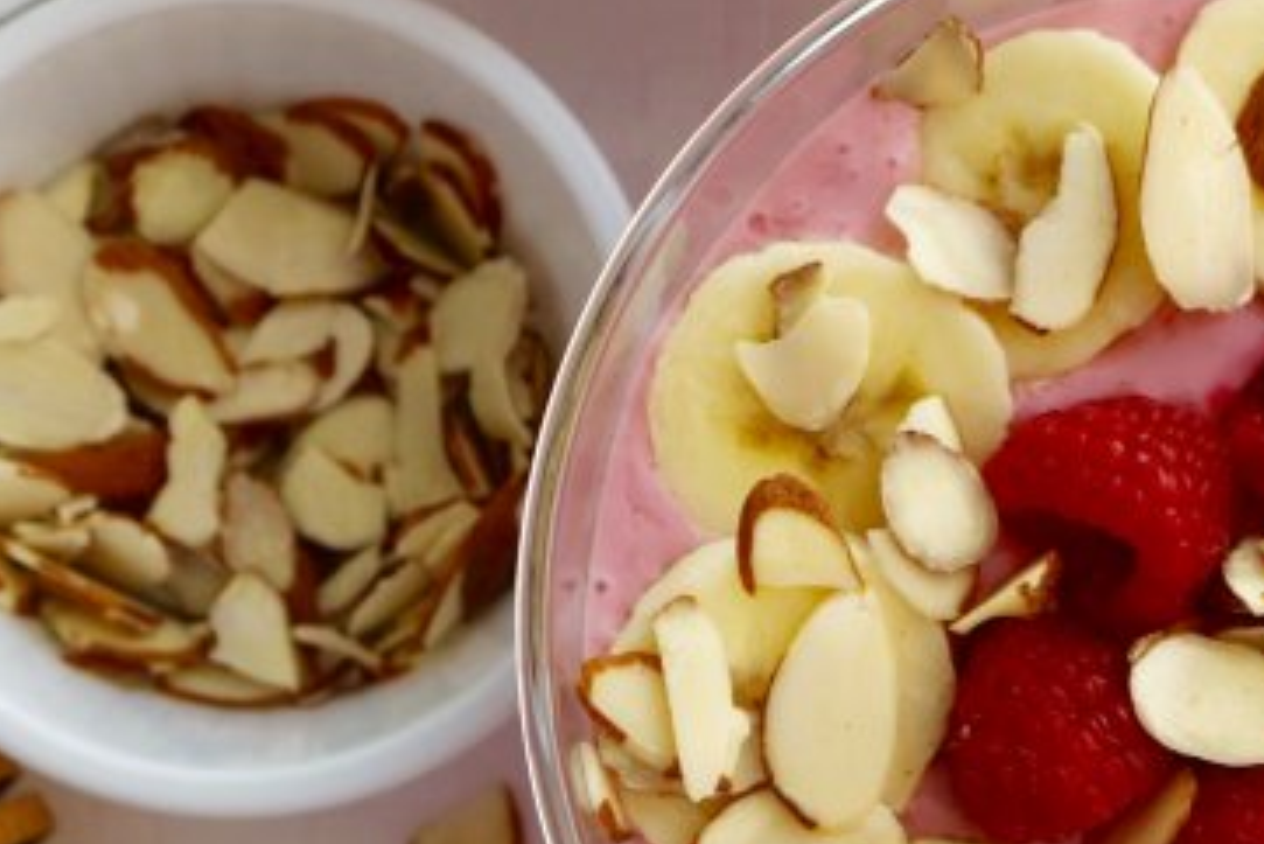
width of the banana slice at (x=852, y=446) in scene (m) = 0.030
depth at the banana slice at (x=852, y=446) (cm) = 35.5
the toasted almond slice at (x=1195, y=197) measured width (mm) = 9
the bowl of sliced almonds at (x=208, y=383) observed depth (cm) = 40.1
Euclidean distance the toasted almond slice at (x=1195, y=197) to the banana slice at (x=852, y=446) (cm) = 3.6
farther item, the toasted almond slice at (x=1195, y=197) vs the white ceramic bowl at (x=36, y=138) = white ceramic bowl
